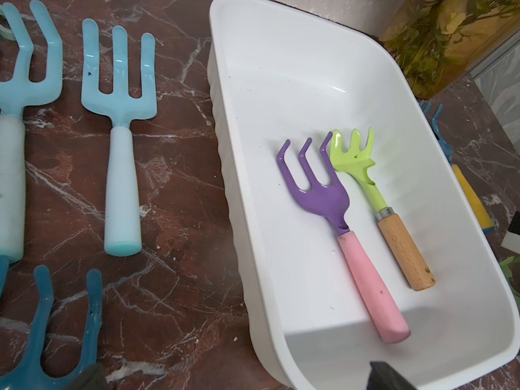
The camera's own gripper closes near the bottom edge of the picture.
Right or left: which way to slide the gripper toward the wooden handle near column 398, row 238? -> right
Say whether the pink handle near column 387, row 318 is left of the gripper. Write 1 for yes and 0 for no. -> 0
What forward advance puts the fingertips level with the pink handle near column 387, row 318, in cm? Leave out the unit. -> 12.0
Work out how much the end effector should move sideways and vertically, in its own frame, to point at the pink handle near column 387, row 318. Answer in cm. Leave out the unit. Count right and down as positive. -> 13.6, 9.4
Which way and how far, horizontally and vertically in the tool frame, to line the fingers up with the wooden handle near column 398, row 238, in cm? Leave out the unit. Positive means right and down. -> 17.6, 6.0
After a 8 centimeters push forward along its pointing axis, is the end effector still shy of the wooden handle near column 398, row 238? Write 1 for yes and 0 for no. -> 1
